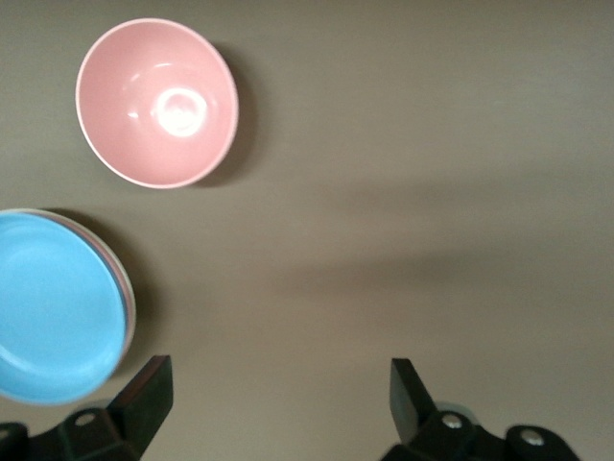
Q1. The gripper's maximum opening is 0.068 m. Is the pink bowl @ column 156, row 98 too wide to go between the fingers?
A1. Yep.

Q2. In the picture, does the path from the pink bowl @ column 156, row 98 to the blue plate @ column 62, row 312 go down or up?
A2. Down.

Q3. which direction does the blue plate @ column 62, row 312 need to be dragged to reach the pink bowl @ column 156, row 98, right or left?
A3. Right.

